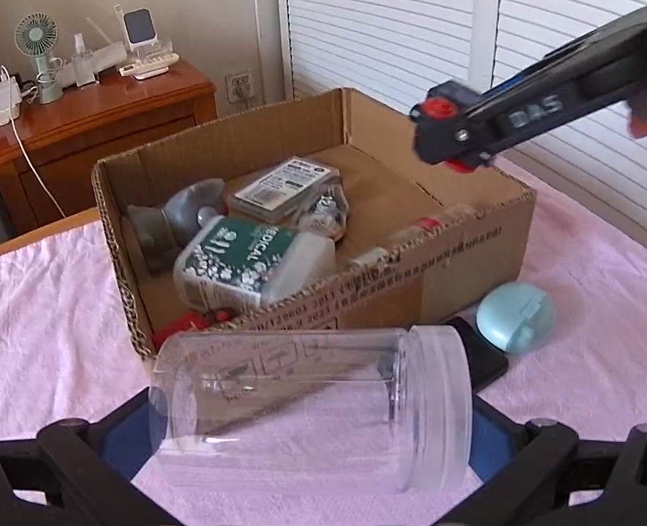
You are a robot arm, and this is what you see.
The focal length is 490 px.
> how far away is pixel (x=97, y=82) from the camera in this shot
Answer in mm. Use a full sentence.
The camera sees pixel (x=97, y=82) at a depth of 967mm.
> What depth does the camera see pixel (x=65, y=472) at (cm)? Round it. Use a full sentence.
Pixel (x=65, y=472) sits 7cm from the camera.
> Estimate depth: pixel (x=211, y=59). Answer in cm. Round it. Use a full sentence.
Along the camera's viewing axis, pixel (x=211, y=59) is 127cm out.
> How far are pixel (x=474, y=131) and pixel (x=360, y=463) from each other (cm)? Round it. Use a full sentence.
Pixel (x=474, y=131) and pixel (x=360, y=463) are 14cm apart.
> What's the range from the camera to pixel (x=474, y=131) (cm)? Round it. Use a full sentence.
Looking through the camera, pixel (x=474, y=131) is about 19cm away.
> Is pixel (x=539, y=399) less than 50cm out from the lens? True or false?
True
